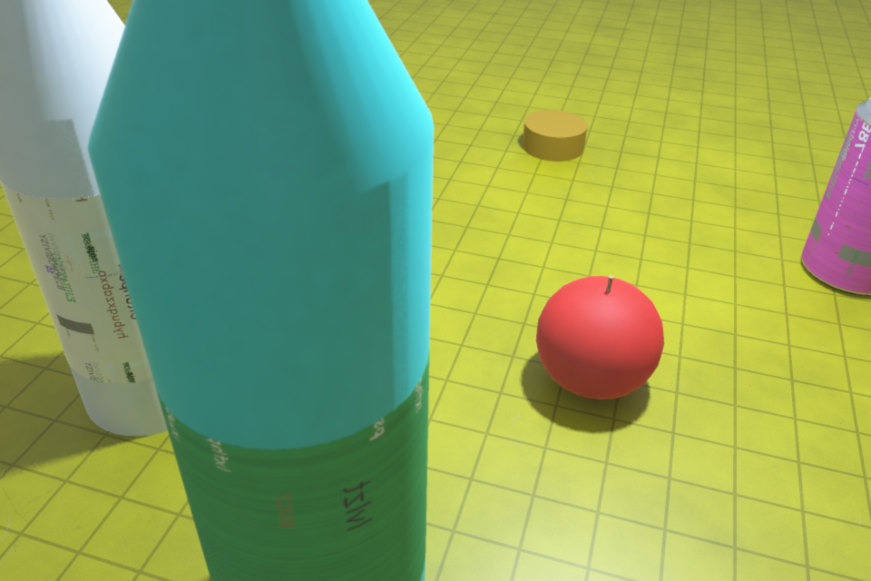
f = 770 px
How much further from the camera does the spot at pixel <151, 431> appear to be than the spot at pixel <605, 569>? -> 0.058 m
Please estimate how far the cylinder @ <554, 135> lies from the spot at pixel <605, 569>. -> 0.404 m
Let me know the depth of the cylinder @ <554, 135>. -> 0.664 m
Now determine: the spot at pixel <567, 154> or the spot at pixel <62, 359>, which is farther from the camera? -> the spot at pixel <567, 154>
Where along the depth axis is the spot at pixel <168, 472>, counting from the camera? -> 0.400 m
